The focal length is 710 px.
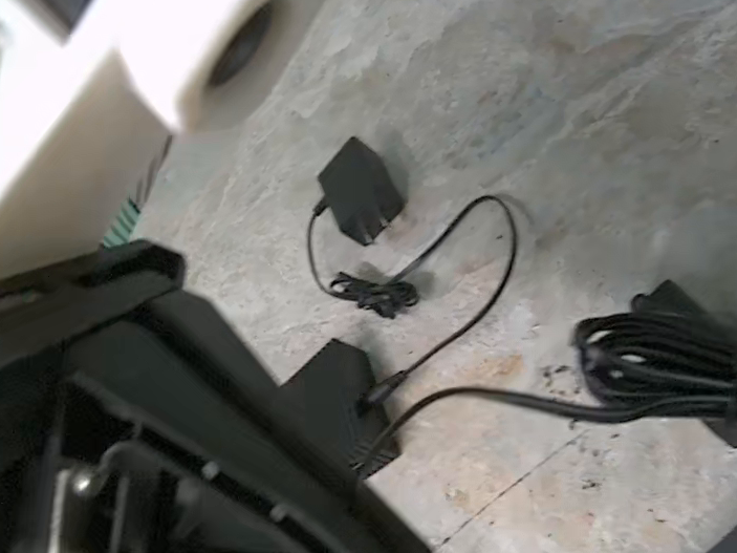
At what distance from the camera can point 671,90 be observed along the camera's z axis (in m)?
0.340

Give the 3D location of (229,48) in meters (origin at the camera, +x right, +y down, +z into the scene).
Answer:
(-0.023, -0.034, 0.121)

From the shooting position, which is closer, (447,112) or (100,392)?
(100,392)

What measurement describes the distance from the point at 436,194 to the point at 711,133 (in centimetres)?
14.0

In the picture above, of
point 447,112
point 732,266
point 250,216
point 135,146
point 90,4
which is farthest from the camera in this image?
point 250,216

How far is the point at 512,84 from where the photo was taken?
1.333 feet

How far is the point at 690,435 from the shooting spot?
276 mm

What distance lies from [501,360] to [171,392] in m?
0.235

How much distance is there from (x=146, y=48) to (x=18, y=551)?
0.308ft

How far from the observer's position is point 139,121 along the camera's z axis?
5.36 inches

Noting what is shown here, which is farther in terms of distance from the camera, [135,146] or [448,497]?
[448,497]

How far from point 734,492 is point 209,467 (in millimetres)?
211

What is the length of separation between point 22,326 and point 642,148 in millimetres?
289

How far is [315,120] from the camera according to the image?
521 mm

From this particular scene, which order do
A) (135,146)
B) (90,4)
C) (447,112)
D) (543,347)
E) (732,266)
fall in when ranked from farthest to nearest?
(447,112), (543,347), (732,266), (135,146), (90,4)

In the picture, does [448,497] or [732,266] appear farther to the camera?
[448,497]

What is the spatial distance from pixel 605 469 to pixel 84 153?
23.8 centimetres

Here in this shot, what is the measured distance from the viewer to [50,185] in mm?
130

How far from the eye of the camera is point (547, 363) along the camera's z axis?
1.073ft

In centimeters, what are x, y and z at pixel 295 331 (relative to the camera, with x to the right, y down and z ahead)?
(-4.7, 3.5, 45.2)

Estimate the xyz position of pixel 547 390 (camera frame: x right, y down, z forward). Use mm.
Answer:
(79, 50, 321)

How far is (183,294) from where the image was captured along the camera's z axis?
0.521 ft

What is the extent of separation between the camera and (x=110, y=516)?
13.6 cm
